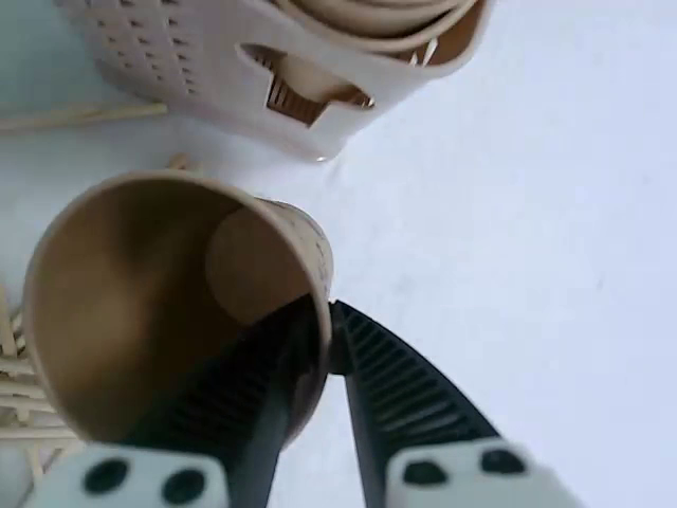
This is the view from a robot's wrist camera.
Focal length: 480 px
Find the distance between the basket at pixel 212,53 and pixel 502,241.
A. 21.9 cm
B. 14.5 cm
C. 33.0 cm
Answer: A
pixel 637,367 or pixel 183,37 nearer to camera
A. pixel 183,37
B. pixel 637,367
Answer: A
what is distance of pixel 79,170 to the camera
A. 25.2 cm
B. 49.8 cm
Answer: A
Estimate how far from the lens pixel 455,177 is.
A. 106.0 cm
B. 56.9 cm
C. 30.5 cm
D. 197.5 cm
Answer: C
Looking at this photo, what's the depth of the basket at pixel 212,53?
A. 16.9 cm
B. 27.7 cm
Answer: A
